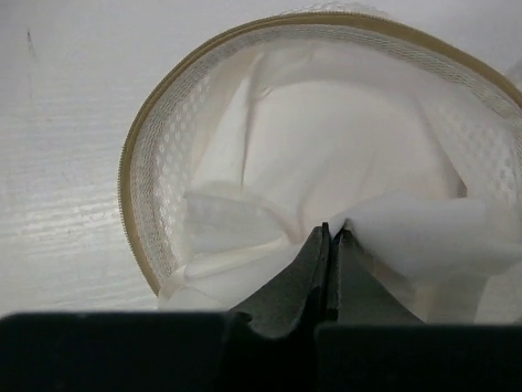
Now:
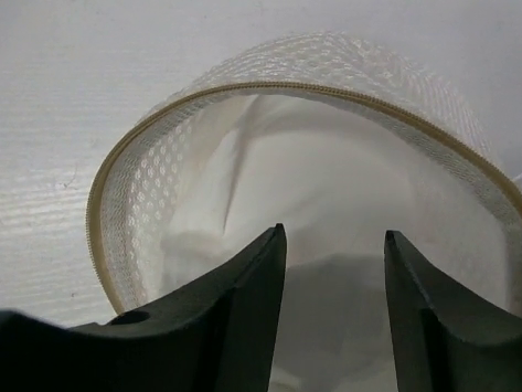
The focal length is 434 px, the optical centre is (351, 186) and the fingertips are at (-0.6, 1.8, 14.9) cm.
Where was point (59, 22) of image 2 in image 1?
[112, 5]
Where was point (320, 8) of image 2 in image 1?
out of view
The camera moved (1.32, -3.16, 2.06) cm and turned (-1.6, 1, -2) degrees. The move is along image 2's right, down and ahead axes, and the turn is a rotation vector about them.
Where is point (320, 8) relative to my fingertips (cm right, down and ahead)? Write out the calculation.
In image 1: out of view, so can't triangulate
Estimated depth: about 25.0 cm
Right of the camera = (x - centre x) * depth / focal length = (320 - 351) * 25.0 / 434 = -1.8 cm
Down from the camera = (y - centre y) * depth / focal length = (8 - 186) * 25.0 / 434 = -10.3 cm
Offset = (right, down, depth) - fingertips = (-1.8, -10.3, 25.0) - (-0.6, 1.8, 14.9) = (-1.2, -12.1, 10.1) cm
Between the fingers? no
